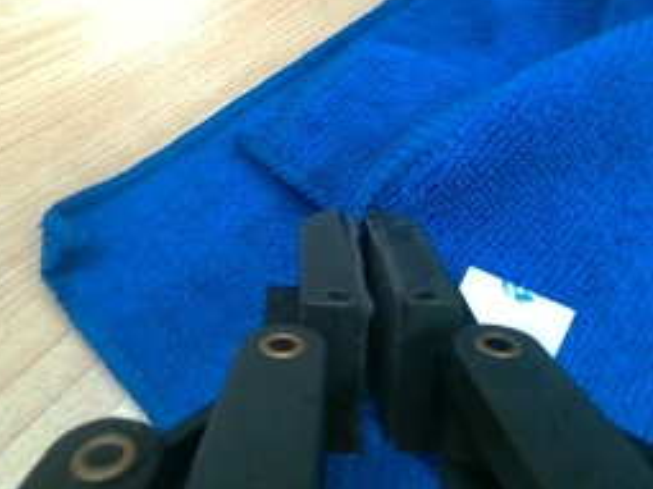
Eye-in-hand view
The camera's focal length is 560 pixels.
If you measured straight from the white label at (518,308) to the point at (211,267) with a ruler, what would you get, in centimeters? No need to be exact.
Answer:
Around 7 cm.
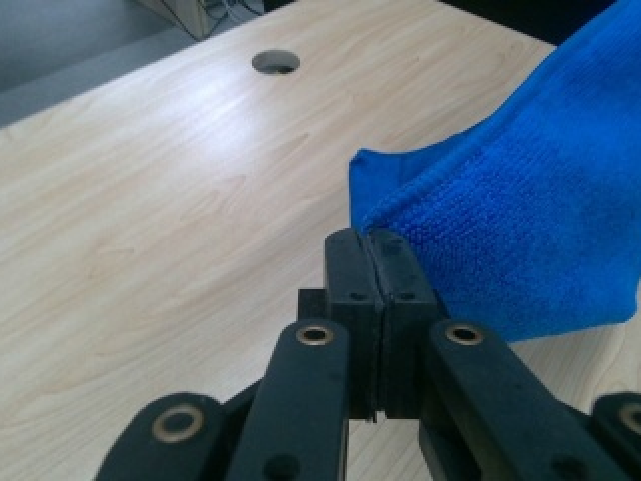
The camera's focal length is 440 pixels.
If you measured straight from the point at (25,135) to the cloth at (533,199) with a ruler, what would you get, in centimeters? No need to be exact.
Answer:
Around 39 cm.
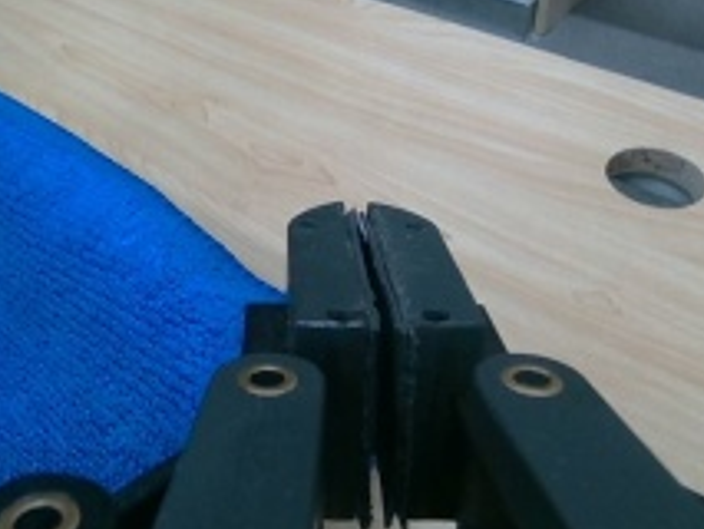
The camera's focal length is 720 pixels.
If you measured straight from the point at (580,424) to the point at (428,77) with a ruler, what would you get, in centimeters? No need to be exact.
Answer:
Around 42 cm.
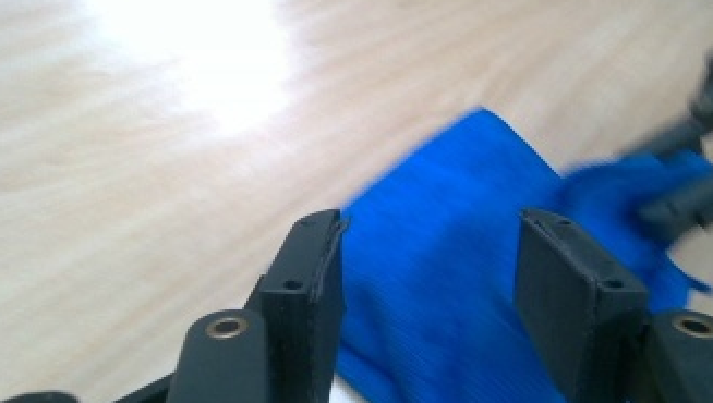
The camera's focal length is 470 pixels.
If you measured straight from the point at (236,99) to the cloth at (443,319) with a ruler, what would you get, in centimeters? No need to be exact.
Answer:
Around 18 cm.
